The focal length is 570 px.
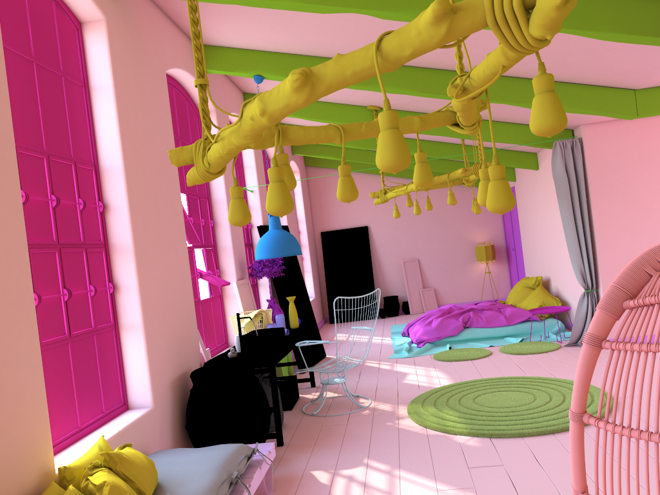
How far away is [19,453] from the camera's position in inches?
107

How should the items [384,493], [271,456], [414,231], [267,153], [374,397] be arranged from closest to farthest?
[384,493], [271,456], [374,397], [267,153], [414,231]

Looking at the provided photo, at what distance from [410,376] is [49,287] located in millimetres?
4815

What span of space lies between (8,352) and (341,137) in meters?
1.89

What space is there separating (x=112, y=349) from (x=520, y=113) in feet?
18.7

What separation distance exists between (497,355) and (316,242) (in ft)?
22.5

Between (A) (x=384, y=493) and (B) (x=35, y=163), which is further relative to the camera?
(A) (x=384, y=493)

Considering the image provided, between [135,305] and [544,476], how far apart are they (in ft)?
10.2

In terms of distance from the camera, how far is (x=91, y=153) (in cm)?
418

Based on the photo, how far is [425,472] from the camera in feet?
13.7

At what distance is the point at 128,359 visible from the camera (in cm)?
423

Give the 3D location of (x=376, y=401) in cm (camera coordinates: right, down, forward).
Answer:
(51, 161, 623)

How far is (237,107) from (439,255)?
285 inches

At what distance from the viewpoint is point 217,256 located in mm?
6796

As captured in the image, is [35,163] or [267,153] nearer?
[35,163]

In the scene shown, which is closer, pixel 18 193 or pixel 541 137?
pixel 18 193

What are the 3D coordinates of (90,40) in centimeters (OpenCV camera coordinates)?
(-177, -157, 422)

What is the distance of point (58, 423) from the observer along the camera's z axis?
341 centimetres

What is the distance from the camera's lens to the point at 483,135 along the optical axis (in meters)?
7.90

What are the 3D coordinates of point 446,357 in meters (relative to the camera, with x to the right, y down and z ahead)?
(1.63, 1.44, 7.99)

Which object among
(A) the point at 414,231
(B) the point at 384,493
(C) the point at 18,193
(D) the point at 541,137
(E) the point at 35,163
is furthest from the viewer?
(A) the point at 414,231

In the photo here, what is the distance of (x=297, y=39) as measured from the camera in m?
5.66

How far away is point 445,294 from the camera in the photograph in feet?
44.6
